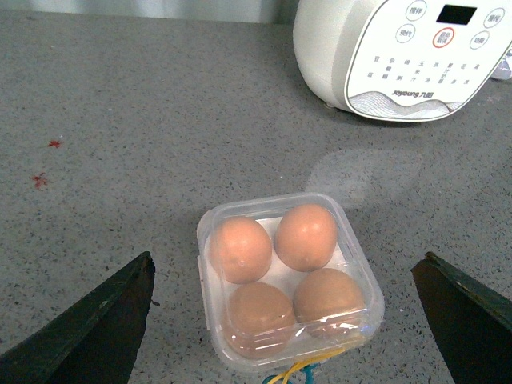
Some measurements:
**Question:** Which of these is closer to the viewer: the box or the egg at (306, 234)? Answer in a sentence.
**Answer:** The box is nearer the lens.

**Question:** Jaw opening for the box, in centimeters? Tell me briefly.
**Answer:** Roughly 9.8 cm.

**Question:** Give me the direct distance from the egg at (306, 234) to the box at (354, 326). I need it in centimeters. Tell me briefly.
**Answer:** Estimated: 6.1 cm.

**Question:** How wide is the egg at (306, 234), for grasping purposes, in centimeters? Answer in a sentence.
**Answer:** I'd estimate 3.9 cm.

